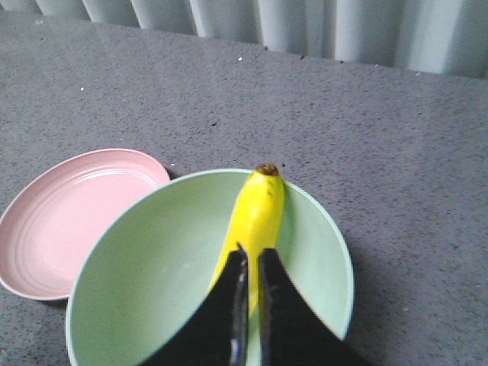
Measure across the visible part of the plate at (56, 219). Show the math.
Actual size: about 19.5 cm
Edge pixels: (6, 287), (126, 149)
Size in the image = sqrt((126 - 6)^2 + (287 - 149)^2) = 183 px
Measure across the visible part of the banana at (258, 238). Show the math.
Actual size: about 3.9 cm
Edge pixels: (228, 229), (275, 244)
Size in the image = sqrt((275 - 228)^2 + (244 - 229)^2) = 49 px
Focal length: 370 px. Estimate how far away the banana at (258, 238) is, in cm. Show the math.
Depth = focal length * actual size / size in the image = 370 * 3.9 / 49 = 29.4 cm
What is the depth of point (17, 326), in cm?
35.9
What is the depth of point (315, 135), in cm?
48.3
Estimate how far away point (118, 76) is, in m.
0.661
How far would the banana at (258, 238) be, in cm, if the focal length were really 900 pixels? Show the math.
Depth = focal length * actual size / size in the image = 900 * 3.9 / 49 = 71.6 cm
